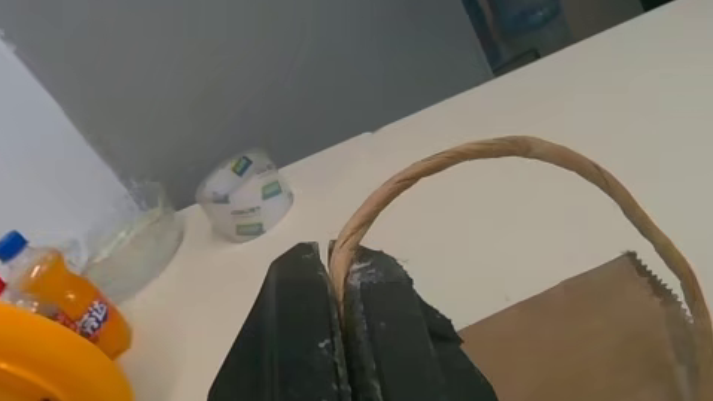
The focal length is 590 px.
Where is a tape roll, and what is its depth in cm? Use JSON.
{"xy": [243, 197], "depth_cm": 59.1}
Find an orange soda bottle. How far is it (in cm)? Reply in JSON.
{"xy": [37, 272], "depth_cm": 52.0}
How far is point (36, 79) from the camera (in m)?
0.809
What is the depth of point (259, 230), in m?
0.606
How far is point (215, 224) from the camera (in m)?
0.637
